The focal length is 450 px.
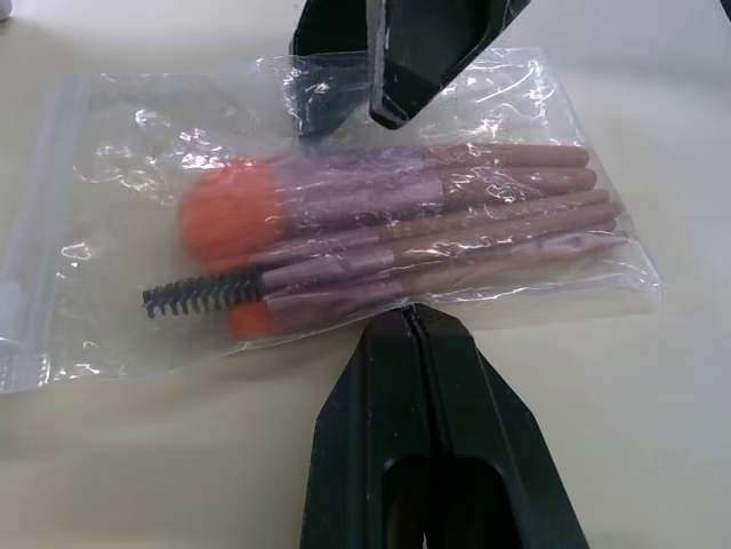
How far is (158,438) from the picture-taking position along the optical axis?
0.09m

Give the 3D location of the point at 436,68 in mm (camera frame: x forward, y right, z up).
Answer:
(86, 14, 39)

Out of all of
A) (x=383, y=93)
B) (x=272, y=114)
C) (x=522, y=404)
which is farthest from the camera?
(x=272, y=114)

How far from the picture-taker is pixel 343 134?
119 mm

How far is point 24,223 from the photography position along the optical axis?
4.08 inches

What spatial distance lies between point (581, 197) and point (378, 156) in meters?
0.05

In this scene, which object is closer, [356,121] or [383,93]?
[383,93]

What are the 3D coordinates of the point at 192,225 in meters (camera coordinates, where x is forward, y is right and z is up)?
(0.094, -0.035, 0.010)

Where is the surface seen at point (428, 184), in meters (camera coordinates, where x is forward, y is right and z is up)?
(0.103, 0.015, 0.020)

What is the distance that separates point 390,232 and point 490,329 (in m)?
0.03

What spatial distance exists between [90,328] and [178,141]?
0.166 feet

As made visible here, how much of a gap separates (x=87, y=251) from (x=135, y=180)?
0.02 m

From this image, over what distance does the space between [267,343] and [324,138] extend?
5.5 centimetres

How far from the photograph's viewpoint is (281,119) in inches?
4.73

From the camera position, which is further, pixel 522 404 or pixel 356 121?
pixel 356 121

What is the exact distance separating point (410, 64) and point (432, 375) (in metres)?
0.06

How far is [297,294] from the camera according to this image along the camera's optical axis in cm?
9.1

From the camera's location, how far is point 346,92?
0.13m

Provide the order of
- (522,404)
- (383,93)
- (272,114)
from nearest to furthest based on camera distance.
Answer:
(522,404)
(383,93)
(272,114)

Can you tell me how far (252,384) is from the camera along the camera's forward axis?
0.303ft

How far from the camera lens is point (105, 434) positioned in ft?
0.29

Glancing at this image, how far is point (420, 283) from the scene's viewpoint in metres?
0.10

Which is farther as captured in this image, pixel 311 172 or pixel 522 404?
pixel 311 172
